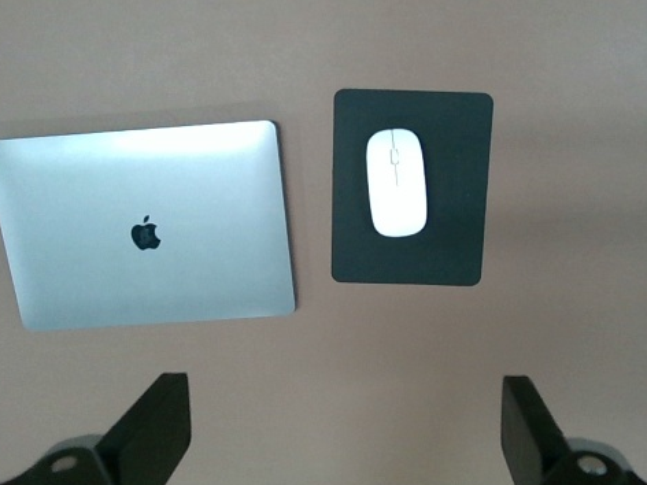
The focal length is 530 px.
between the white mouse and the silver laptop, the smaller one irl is the white mouse.
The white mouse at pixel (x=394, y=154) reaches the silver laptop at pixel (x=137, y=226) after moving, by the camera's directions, 0.27 m left, 0.07 m down and 0.03 m forward.
